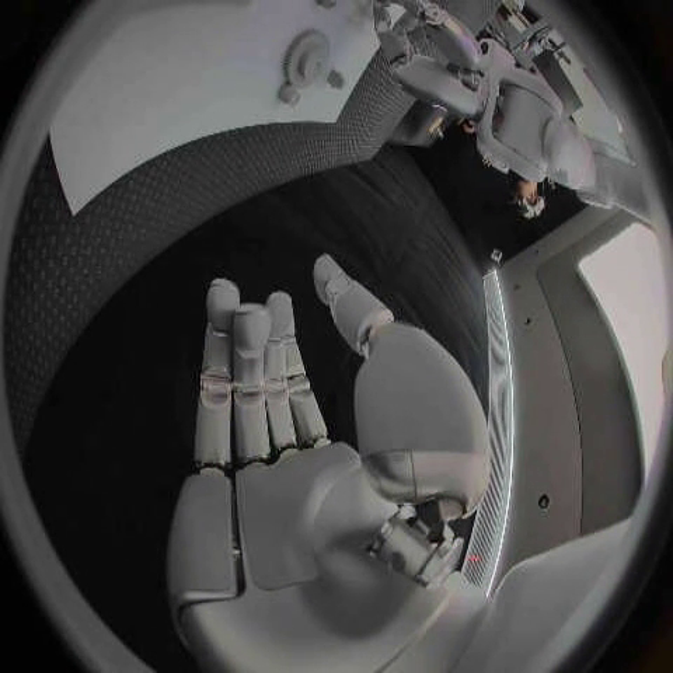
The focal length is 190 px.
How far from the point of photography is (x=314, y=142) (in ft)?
0.96

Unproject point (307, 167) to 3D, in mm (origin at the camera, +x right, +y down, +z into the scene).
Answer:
(-51, -299, 354)

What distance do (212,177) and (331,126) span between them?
25.2cm

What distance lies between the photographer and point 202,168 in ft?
0.52

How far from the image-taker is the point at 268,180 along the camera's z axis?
28.3 cm

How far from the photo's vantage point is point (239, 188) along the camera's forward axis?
239 millimetres

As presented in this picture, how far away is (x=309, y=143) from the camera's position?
28.5 centimetres

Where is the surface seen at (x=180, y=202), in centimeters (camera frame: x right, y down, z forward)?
(-18.0, -12.8, 16.2)

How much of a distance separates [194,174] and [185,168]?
1.6 cm

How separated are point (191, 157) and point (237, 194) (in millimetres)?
115

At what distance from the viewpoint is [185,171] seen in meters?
0.14

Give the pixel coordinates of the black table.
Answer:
(154, 279)

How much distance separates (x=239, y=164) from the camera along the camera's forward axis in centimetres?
20.0

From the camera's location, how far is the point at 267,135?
0.644 feet
